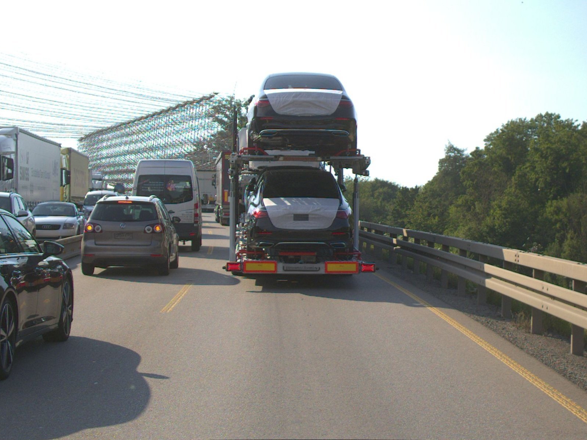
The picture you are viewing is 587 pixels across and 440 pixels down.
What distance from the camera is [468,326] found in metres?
15.4

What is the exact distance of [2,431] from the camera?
8311 millimetres

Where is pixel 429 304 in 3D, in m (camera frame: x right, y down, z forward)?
(1.97, 1.23, 18.29)

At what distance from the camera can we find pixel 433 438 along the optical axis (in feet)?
26.8

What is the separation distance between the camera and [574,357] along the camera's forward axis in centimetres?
1279

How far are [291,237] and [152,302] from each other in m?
3.22

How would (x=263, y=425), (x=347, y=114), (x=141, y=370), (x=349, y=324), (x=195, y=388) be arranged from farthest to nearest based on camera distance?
(x=347, y=114) → (x=349, y=324) → (x=141, y=370) → (x=195, y=388) → (x=263, y=425)

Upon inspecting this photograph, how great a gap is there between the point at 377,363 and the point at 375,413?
9.27 feet

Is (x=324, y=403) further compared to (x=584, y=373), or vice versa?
(x=584, y=373)

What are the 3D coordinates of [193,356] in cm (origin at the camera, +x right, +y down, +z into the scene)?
(-98, 133, 1233)

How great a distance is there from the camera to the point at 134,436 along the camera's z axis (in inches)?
319

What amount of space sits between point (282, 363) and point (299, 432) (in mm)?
3439

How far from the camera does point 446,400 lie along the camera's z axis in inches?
382

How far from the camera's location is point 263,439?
8134 millimetres

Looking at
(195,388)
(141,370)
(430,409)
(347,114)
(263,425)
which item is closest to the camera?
(263,425)

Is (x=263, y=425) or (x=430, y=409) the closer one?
(x=263, y=425)

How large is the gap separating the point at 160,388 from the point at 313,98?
428 inches

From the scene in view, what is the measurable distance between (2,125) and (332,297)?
96.2ft

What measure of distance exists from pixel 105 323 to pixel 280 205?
6021 millimetres

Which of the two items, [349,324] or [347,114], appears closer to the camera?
[349,324]

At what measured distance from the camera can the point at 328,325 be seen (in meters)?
15.3

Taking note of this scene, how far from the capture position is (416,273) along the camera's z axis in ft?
86.3

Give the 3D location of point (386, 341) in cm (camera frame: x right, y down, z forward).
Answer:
(100, 131, 1357)
